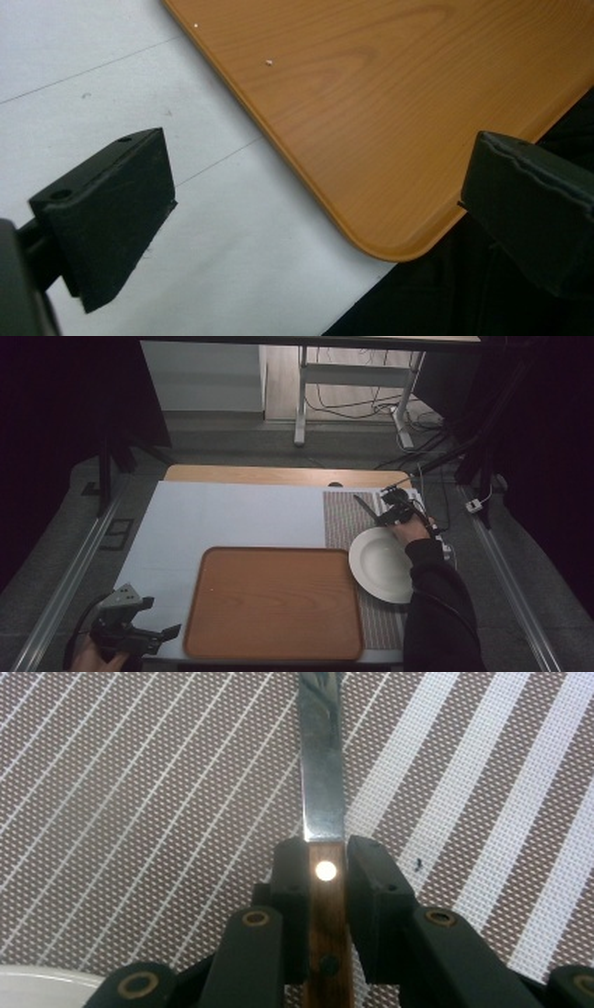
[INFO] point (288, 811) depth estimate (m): 0.113
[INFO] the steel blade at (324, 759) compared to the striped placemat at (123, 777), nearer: steel blade
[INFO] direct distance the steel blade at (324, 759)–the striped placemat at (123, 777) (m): 0.074
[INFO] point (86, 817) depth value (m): 0.118
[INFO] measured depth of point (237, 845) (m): 0.115
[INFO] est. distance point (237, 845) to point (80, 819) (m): 0.057
